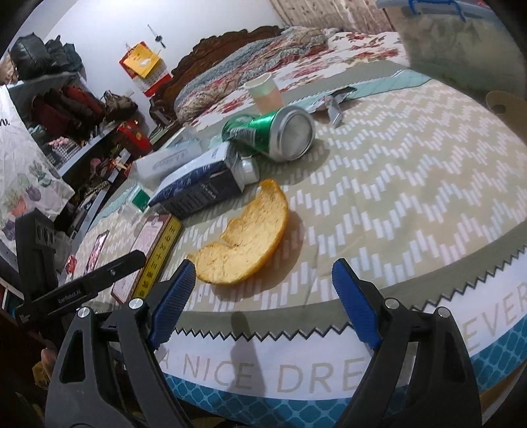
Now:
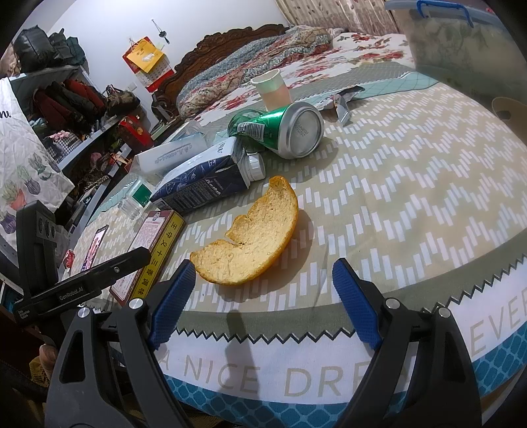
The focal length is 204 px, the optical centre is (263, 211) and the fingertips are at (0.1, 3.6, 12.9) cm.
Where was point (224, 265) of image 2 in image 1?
[219, 266]
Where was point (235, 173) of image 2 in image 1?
[229, 177]
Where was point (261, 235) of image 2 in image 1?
[254, 236]
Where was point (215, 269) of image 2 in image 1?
[210, 270]
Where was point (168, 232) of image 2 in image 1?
[166, 236]
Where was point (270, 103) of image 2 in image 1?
[264, 106]
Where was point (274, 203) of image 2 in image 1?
[266, 206]
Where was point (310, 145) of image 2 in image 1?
[302, 147]
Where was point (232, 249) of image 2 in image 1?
[226, 251]
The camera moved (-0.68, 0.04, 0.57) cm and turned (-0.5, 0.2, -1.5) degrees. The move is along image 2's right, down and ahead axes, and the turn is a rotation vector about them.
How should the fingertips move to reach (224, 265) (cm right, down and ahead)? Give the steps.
Match in image 1: (219, 266)
Lens distortion: small
With the camera's turn undone = (219, 266) rotated by (0.5, -0.2, 1.5) degrees = (217, 263)
Shift in x = 217 - 224 = -7 px, too small to triangulate
Estimated depth: about 14.3 cm
Right of the camera: about -2.9 cm
Down from the camera: about 3.9 cm
From the fingertips = (right, down, depth) - fingertips = (-2.9, 3.9, 14.3) - (0.1, 3.6, 12.9) = (-3.0, 0.3, 1.4) cm
Between the fingers? maybe
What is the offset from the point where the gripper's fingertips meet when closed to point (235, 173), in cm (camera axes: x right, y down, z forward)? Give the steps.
Match in image 1: (229, 177)
Lens distortion: small
With the camera's turn undone = (229, 177) rotated by (0.5, -0.2, 1.5) degrees = (229, 174)
Shift in x = 229 - 235 = -6 px, too small to triangulate
Estimated depth: about 18.8 cm
Right of the camera = (x - centre x) * depth / focal length = (235 - 263) * 18.8 / 204 = -2.6 cm
Down from the camera = (y - centre y) * depth / focal length = (173 - 211) * 18.8 / 204 = -3.5 cm
From the fingertips = (right, down, depth) - fingertips = (-2.6, -3.5, 18.8) - (0.1, 3.6, 12.9) = (-2.7, -7.1, 5.9) cm
Between the fingers? no
